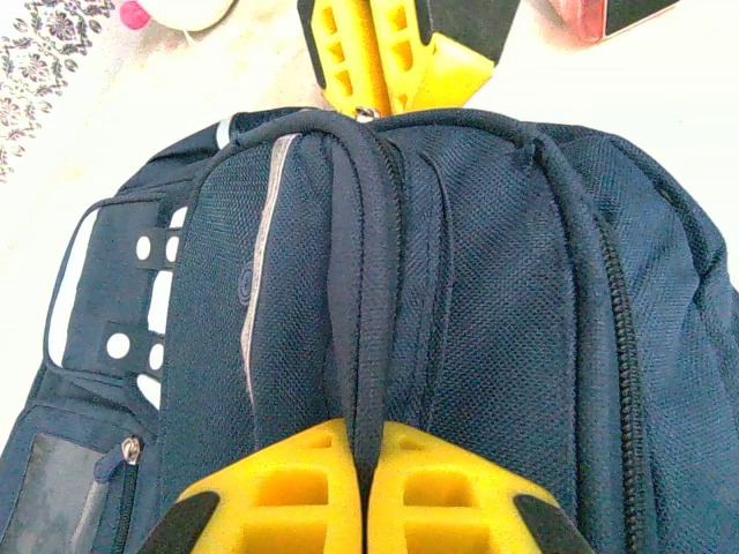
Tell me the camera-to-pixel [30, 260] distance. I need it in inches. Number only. 19.0
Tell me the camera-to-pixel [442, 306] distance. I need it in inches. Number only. 3.9
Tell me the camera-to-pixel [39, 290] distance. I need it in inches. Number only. 17.9
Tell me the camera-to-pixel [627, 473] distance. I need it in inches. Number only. 3.2
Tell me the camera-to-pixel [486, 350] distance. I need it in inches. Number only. 3.7
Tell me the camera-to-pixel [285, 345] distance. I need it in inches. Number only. 4.3
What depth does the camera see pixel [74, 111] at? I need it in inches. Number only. 21.2
